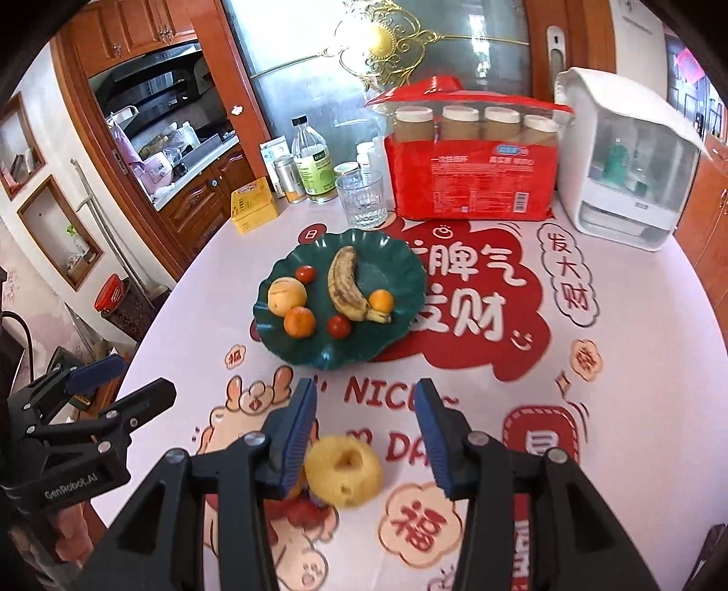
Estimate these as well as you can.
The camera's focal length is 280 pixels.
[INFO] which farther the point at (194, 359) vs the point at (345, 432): the point at (194, 359)
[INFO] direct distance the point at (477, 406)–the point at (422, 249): 10 inches
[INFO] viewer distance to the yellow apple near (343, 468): 8 inches
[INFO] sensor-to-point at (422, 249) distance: 16 inches
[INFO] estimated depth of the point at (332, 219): 20 inches
